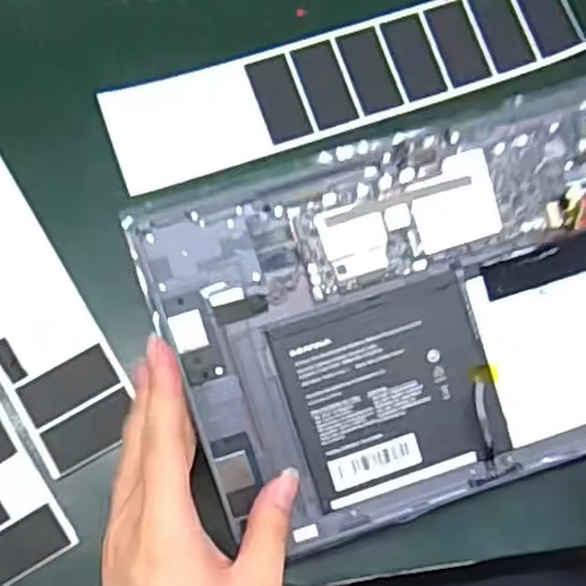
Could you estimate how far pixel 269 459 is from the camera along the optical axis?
34.5 centimetres

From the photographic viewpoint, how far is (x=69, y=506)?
0.372 meters

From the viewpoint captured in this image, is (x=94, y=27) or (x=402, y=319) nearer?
(x=402, y=319)

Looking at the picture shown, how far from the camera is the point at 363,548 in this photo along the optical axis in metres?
0.383

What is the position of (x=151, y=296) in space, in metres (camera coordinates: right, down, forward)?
(-0.064, 0.003, 0.342)

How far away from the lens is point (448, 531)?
0.383 metres

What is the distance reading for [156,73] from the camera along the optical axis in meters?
0.437

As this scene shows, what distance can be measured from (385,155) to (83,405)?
0.643 ft

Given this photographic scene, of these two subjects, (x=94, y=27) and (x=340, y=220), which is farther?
(x=94, y=27)

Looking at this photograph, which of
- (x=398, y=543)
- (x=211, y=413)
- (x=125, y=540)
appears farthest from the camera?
(x=398, y=543)

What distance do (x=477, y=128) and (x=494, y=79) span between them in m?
0.094

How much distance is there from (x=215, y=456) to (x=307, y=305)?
8.2 cm

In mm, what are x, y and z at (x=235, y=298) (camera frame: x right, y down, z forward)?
(-26, 4, 347)

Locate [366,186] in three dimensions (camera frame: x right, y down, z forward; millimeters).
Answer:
(34, -47, 358)

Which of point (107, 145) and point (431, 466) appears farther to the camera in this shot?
point (107, 145)

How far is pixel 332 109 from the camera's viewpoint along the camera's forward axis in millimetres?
436

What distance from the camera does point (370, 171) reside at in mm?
359

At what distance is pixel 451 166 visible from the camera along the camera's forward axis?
0.362 m

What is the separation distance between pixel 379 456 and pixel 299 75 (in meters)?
0.220

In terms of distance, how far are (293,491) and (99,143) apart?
21.6 centimetres

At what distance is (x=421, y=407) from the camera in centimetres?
35.1

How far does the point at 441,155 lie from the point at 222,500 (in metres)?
0.190

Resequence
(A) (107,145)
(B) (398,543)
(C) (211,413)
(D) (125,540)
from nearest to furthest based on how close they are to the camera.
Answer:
(D) (125,540)
(C) (211,413)
(B) (398,543)
(A) (107,145)
